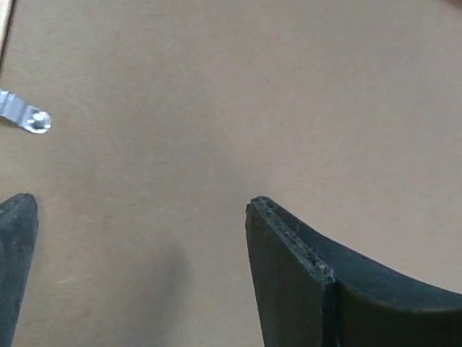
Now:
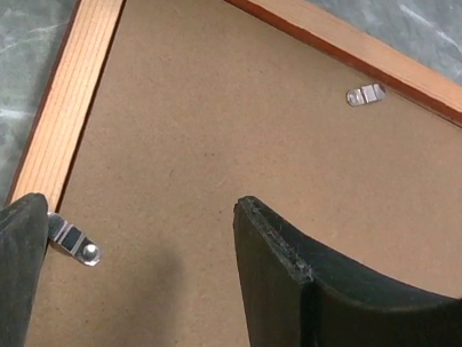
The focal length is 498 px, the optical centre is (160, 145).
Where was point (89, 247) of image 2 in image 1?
[36, 116]
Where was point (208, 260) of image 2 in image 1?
[163, 124]
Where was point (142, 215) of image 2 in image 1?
[90, 82]
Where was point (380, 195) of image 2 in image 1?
[336, 54]
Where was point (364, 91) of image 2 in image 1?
out of view
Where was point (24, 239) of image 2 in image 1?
on the gripper
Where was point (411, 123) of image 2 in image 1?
out of view
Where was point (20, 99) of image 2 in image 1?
out of view
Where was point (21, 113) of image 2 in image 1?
out of view
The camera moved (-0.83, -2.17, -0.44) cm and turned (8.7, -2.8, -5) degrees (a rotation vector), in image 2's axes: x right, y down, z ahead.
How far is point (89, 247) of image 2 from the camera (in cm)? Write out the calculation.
Same point in image 1: (36, 116)
Lens distortion: small
Corrected for the turn = (36, 116) rotated by (-8.7, 2.8, 5) degrees = (61, 182)
Parallax in y = 182 − 247 = -65 px
Pixels from centre = 182 − 145 = 37 px
Depth = (focal length × move down − pixels from centre × move ahead) ÷ parallax = (498 × (-2.17) − 37 × (-0.44)) ÷ (-65) = (-1080.66 − (-16.28)) ÷ (-65) = -1064.38 ÷ (-65) = 16.4 cm
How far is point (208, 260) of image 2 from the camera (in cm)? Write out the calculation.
Same point in image 1: (163, 124)
Lens distortion: small
Corrected for the turn = (163, 124) rotated by (-8.7, 2.8, 5) degrees = (186, 201)
Parallax in y = 201 − 260 = -59 px
Pixels from centre = 201 − 145 = 56 px
Depth = (focal length × move down − pixels from centre × move ahead) ÷ parallax = (498 × (-2.17) − 56 × (-0.44)) ÷ (-59) = (-1080.66 − (-24.64)) ÷ (-59) = -1056.02 ÷ (-59) = 17.9 cm
